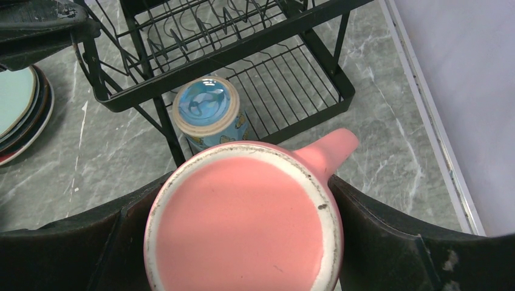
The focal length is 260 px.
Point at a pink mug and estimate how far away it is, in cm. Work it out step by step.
Pixel: (243, 231)
Endpoints: (150, 209), (337, 209)
Size in pixels = 337 − 150 = 187 px
Actual size ≈ 5.7 cm
Depth = focal length × actual size / size in pixels = 260 × 5.7 / 187 = 7.9 cm
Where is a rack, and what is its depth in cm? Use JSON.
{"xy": [245, 40], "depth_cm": 22.1}
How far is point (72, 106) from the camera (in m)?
0.507
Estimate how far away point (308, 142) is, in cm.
43.5
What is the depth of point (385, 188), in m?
0.397
